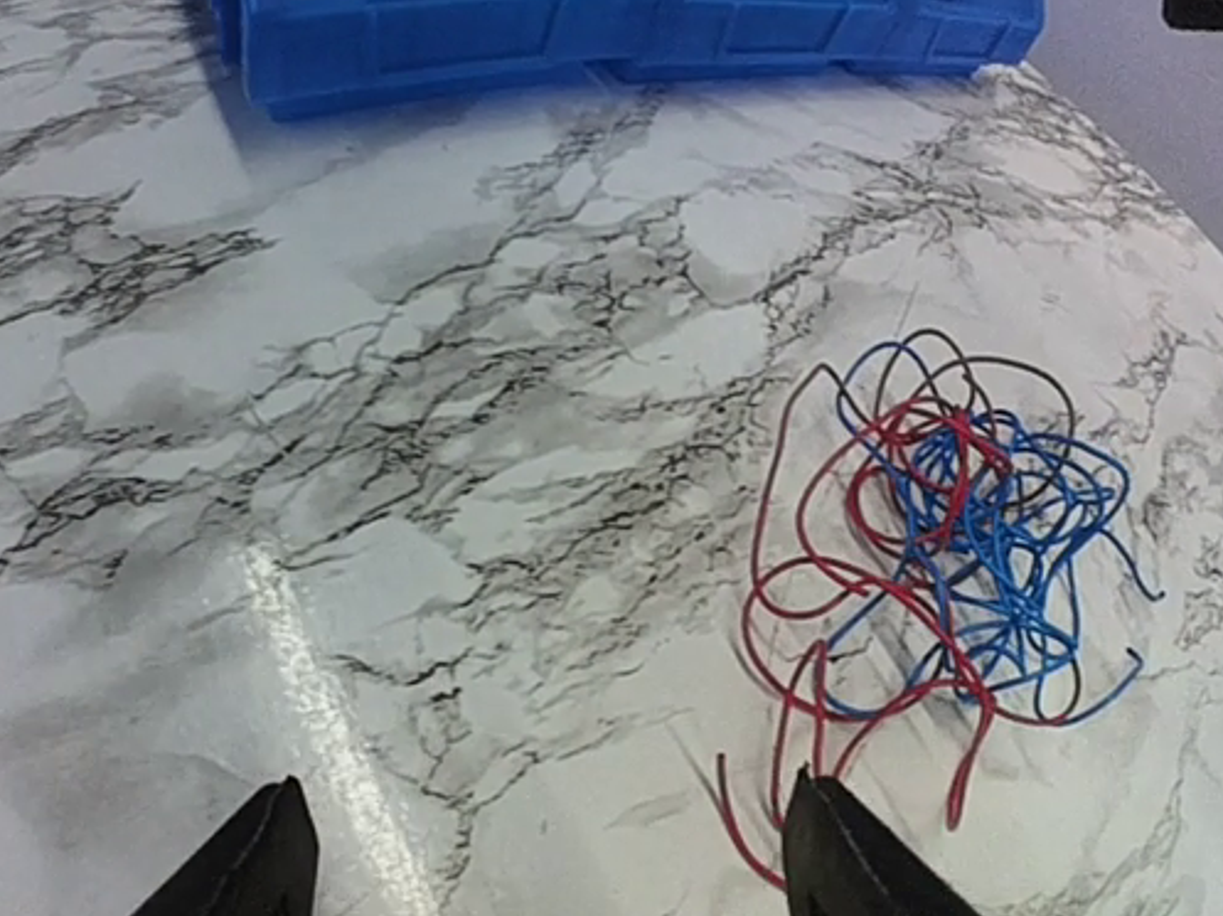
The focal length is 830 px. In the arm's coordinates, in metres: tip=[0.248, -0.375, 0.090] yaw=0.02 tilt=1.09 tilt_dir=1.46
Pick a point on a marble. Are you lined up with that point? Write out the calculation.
Marble: pixel (207, 451)
Going straight down, the gripper lands at: (465, 871)
Error right in the picture ≈ -0.070 m
Error up in the picture ≈ 0.097 m
Picture right, in the arm's axes = (cos(yaw), sin(yaw)) = (cos(0.02), sin(0.02)) = (1.000, 0.020)
Picture up, in the arm's axes = (-sin(yaw), cos(yaw)) = (-0.020, 1.000)
Move = error right · picture right + error up · picture up = -0.070 · (1.000, 0.020) + 0.097 · (-0.020, 1.000) = (-0.072, 0.096) m
Goal = tip + move = (0.248, -0.375) + (-0.072, 0.096) = (0.176, -0.279) m
Distance to move = √((-0.072)² + 0.096²) = 0.120 m
Lined up (within 0.02 m)? 0.120 ≥ 0.02, so no
